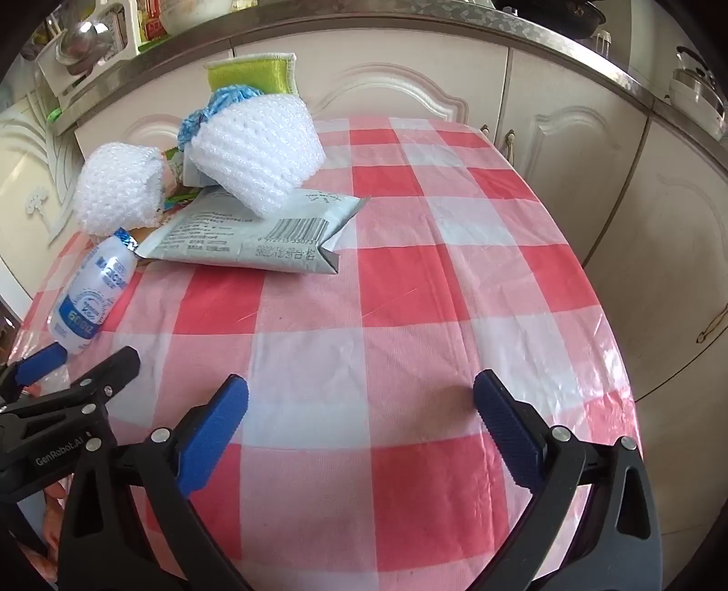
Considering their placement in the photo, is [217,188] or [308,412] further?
[217,188]

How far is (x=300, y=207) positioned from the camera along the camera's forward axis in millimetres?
174

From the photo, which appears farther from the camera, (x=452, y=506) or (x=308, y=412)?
(x=308, y=412)

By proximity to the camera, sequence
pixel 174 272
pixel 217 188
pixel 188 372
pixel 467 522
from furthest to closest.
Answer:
pixel 217 188
pixel 174 272
pixel 188 372
pixel 467 522

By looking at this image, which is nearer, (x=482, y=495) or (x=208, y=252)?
(x=482, y=495)

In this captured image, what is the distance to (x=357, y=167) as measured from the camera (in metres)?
0.240

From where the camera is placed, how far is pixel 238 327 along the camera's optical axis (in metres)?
0.142

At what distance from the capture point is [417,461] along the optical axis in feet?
0.322

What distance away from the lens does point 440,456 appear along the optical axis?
99 millimetres

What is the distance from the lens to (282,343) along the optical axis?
0.135 m

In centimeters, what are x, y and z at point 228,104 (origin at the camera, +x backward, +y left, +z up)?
(-14.2, 9.0, 13.1)

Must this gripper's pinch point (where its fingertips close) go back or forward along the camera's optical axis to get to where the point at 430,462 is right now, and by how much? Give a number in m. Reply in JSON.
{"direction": "back", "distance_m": 0.032}

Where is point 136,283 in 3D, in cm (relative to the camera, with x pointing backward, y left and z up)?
(-16.8, 17.7, 1.0)

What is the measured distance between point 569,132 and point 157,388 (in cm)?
65.6

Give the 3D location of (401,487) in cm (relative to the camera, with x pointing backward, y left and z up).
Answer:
(-9.2, -1.7, -7.7)

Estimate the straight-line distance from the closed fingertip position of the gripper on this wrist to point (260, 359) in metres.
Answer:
0.051

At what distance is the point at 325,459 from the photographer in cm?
10.1

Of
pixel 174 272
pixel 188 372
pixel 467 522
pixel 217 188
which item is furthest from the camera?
pixel 217 188

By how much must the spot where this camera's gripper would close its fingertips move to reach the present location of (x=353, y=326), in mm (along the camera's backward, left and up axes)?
(-10, 4, 21)

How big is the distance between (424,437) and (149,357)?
0.520 feet

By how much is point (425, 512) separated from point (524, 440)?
0.052 meters

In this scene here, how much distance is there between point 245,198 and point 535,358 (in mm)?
176

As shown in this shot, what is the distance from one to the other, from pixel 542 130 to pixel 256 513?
59.4cm

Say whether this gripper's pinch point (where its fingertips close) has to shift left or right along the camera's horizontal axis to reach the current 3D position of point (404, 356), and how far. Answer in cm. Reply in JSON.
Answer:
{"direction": "right", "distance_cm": 2.0}

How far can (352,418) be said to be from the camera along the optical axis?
0.111 m

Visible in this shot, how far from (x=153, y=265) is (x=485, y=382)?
0.785ft

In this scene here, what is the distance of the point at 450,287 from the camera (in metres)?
0.151
